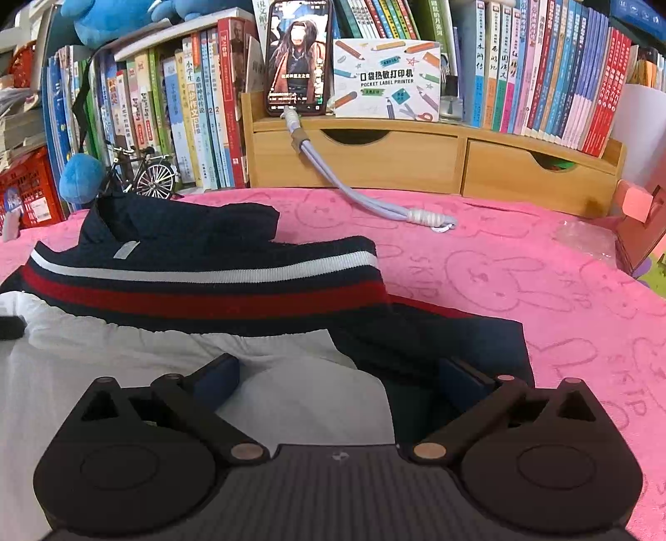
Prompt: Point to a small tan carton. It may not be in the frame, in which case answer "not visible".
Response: not visible

